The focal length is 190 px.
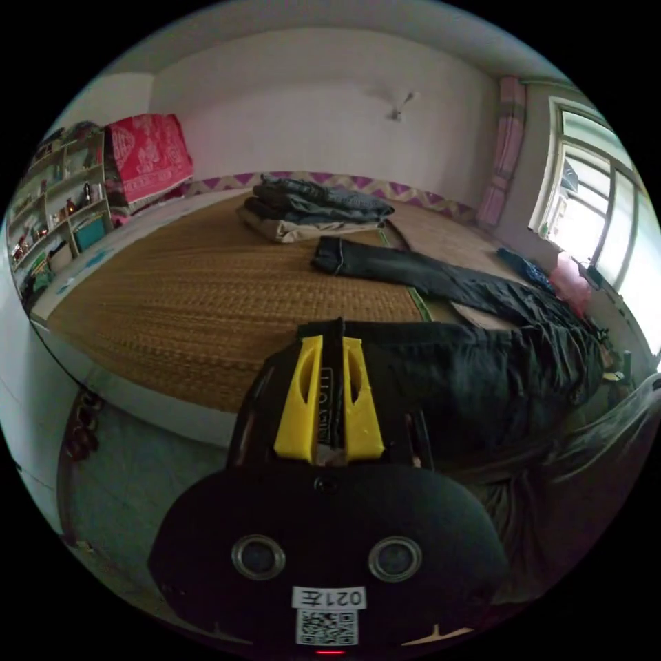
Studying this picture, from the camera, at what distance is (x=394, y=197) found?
1968 millimetres

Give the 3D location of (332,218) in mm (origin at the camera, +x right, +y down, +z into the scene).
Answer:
(-8, -391, 585)

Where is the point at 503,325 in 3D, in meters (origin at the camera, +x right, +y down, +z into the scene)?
(0.434, -0.027, 0.392)

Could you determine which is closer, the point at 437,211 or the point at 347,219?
the point at 347,219

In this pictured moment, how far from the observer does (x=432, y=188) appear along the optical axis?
1.839m

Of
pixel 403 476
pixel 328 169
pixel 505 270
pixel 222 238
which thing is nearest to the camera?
pixel 403 476

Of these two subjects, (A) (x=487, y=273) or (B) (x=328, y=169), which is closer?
(A) (x=487, y=273)

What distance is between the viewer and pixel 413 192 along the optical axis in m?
1.904

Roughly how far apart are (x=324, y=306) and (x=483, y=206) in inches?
112.67

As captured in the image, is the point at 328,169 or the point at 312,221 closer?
the point at 312,221

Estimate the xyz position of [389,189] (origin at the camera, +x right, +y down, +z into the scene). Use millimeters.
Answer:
(644, -1750, 1894)

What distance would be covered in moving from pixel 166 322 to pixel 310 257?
1.136ft

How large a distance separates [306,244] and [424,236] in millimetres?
644

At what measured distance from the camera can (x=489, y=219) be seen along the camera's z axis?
1.754m

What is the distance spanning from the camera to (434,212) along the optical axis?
1.834 metres

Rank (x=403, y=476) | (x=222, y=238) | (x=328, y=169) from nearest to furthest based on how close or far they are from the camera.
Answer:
(x=403, y=476), (x=222, y=238), (x=328, y=169)

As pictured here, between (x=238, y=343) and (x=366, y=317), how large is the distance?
7.83 inches

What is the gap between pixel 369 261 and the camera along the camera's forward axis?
45.8 cm

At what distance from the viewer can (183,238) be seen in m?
0.558

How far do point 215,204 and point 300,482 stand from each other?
166.1 cm

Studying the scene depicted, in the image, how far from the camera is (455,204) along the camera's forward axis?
6.365 ft

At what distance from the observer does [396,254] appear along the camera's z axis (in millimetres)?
524

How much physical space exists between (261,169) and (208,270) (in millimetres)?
2290
